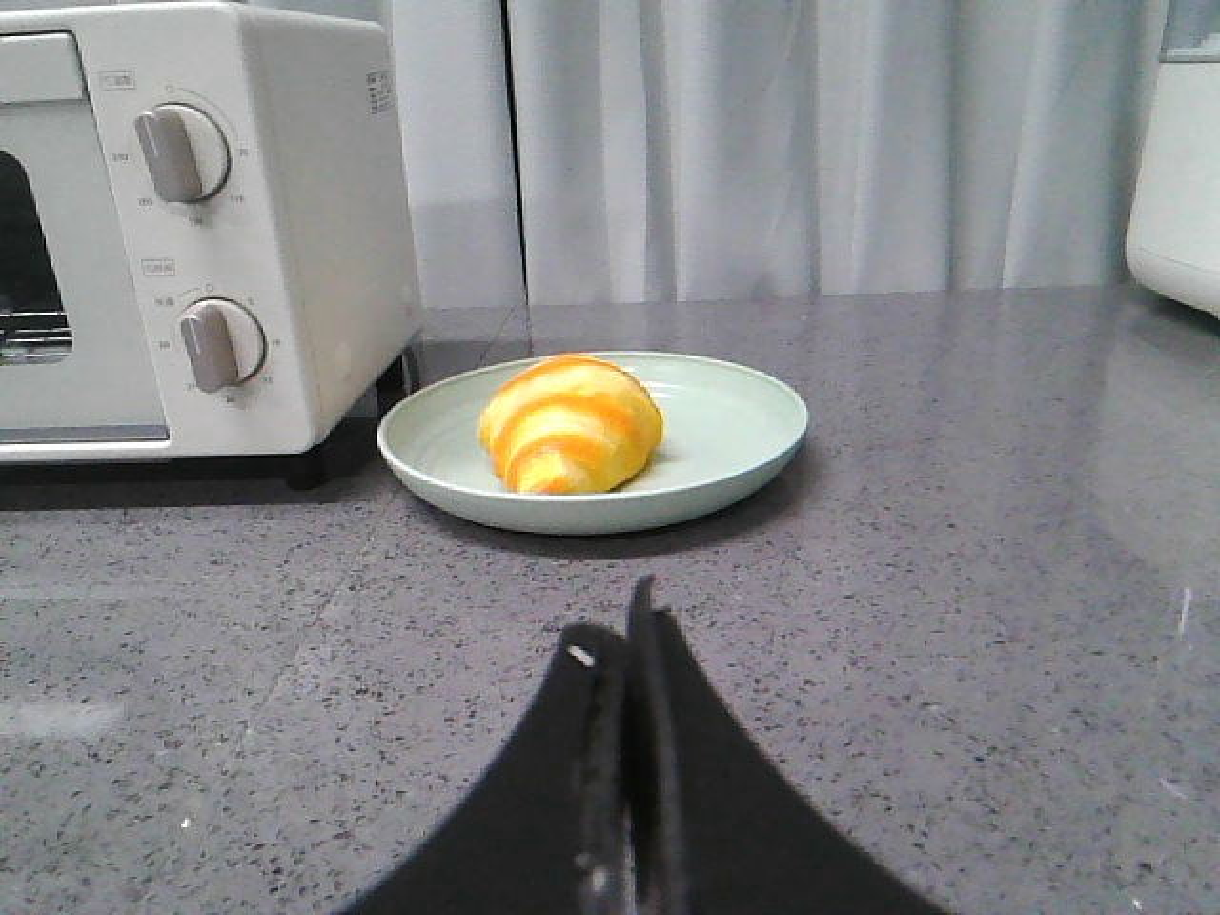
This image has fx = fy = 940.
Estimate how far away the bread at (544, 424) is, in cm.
42.1
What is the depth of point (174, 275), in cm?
38.0
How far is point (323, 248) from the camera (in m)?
0.418
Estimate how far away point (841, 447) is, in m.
0.457
